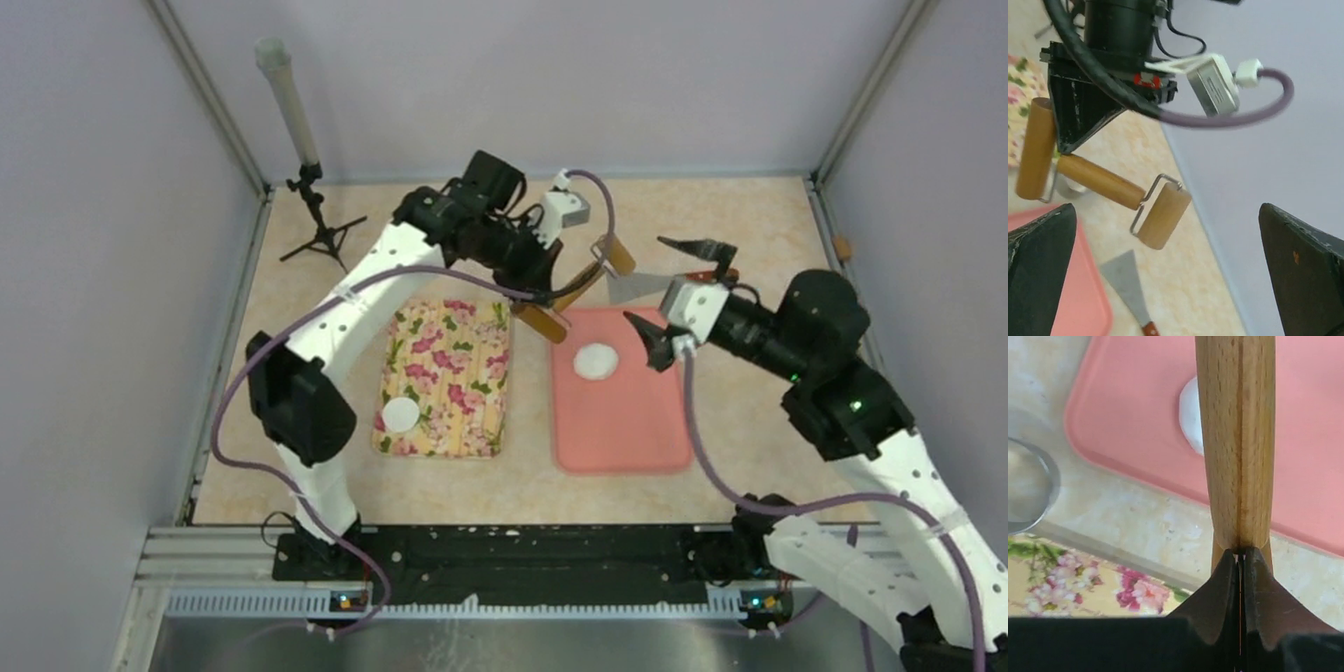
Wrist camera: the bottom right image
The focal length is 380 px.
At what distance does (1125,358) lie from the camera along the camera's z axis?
0.31 m

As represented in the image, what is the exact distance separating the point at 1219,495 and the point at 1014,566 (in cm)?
24.9

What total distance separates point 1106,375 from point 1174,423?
65 mm

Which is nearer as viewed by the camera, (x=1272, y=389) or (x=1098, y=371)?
(x=1272, y=389)

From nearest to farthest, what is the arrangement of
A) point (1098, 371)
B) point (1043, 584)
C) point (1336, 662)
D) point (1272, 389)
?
point (1336, 662)
point (1272, 389)
point (1098, 371)
point (1043, 584)

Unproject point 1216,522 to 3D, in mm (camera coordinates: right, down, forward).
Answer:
(16, 7, 145)

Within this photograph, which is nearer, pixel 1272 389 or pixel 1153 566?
pixel 1272 389

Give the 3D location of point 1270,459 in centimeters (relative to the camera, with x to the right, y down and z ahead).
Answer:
(3.4, -1.6, 13.0)

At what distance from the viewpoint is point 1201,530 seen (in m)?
0.34

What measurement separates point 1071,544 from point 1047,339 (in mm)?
163

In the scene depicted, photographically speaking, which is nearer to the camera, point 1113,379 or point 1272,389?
point 1272,389

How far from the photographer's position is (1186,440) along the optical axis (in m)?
0.33

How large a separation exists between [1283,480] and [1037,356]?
226 millimetres

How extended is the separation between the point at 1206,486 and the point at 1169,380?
0.09m

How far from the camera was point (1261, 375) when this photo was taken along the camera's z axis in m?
0.11

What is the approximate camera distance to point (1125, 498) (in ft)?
1.09

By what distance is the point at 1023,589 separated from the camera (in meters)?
0.34

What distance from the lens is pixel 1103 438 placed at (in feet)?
1.06

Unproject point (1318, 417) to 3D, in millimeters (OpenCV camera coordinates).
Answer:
(132, -81, 332)

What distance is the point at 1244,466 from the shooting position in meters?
0.13

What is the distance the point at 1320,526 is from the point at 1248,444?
0.851 feet

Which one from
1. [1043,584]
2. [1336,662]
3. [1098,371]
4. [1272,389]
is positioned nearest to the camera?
[1336,662]

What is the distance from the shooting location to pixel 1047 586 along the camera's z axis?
337 millimetres
